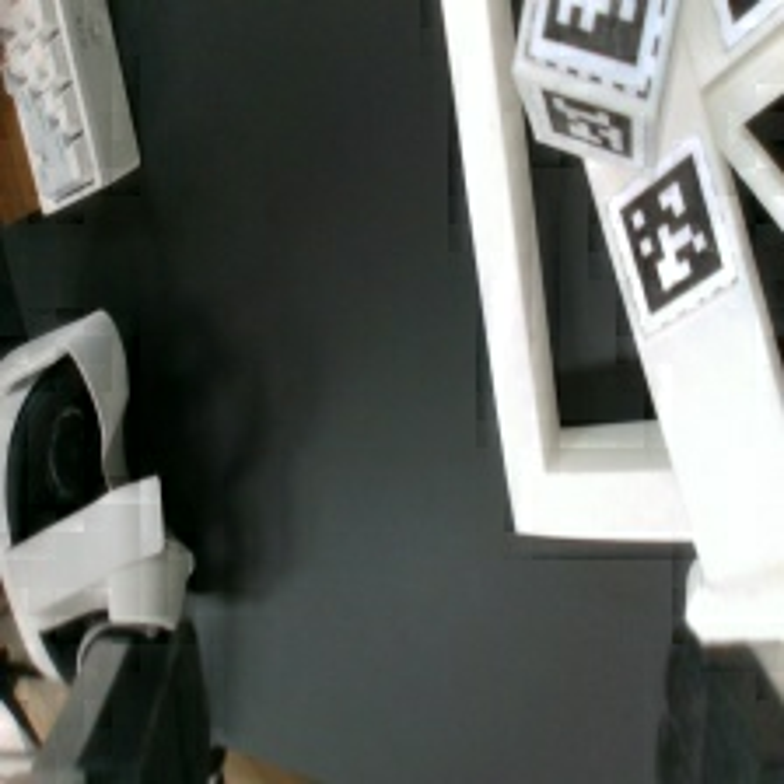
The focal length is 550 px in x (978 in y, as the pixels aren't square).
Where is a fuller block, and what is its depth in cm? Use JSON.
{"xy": [589, 75], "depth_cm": 11.9}
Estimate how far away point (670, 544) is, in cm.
28.1
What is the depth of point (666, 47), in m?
0.114
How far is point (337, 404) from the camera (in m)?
0.368
